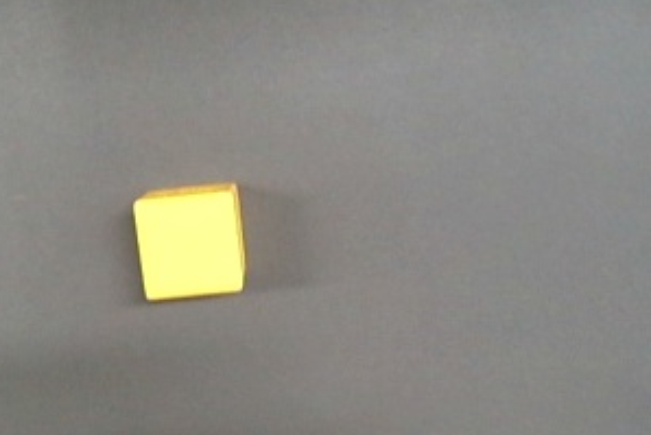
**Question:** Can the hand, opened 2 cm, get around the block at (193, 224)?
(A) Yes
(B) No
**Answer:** B

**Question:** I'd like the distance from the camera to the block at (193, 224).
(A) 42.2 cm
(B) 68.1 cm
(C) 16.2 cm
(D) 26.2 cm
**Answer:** A

